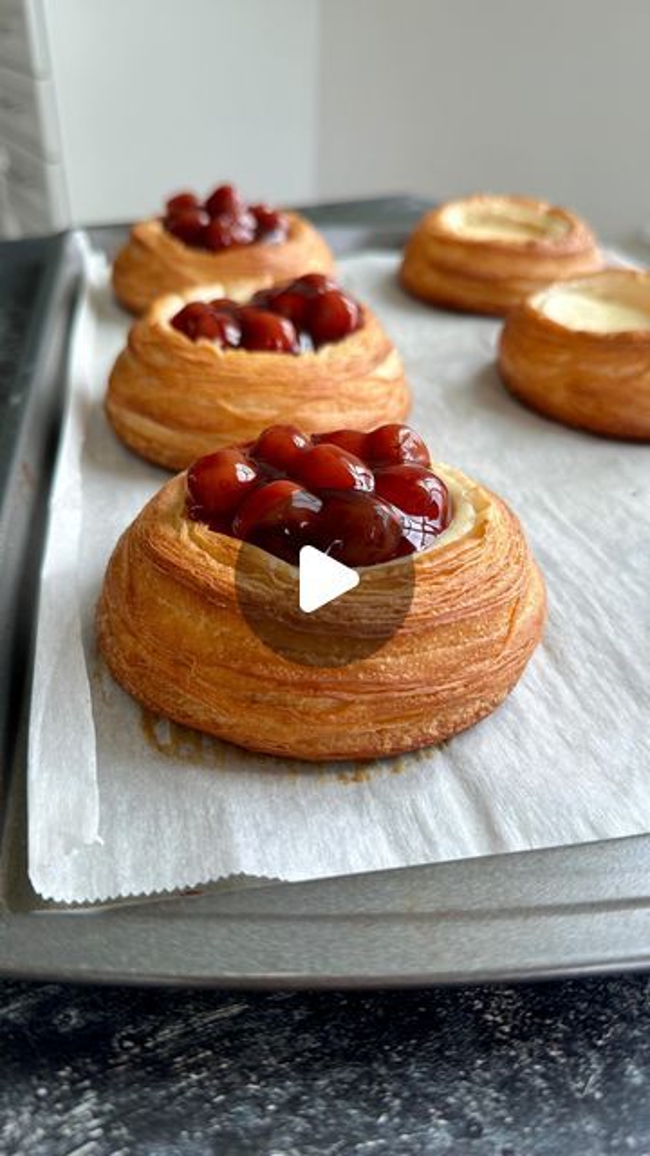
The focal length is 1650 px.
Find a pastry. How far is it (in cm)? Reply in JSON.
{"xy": [297, 649], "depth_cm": 38.8}
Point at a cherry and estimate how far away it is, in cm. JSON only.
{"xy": [360, 528], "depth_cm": 38.0}
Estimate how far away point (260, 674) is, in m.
0.39
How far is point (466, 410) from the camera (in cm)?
55.9
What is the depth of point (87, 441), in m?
0.53
